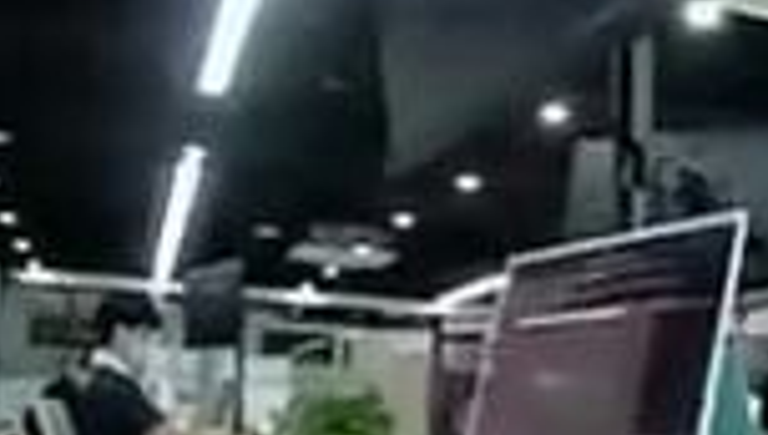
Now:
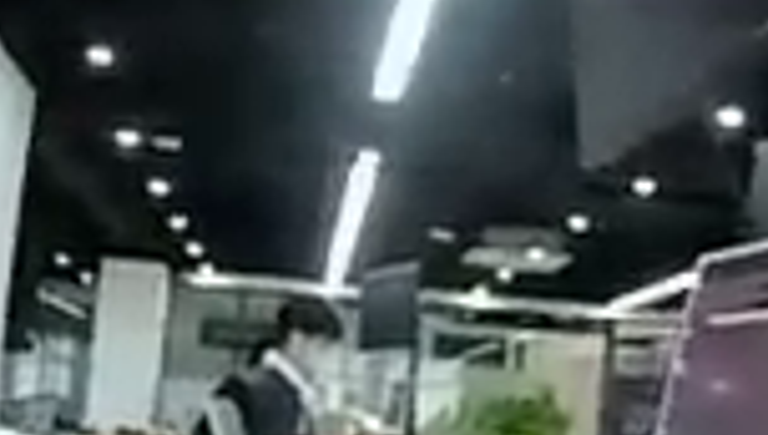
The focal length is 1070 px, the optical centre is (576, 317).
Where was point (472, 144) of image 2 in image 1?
[294, 140]
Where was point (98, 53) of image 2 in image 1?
out of view
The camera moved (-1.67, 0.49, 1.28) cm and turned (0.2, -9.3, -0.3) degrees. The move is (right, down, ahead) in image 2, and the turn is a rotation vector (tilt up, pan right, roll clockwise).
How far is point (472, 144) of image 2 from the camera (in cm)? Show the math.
Match in image 1: (294, 140)
Lens distortion: too large to triangulate
Estimated depth ≈ 576.4 cm
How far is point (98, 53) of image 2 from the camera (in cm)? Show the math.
Match in image 1: out of view, so can't triangulate
Estimated depth ≈ 506.1 cm
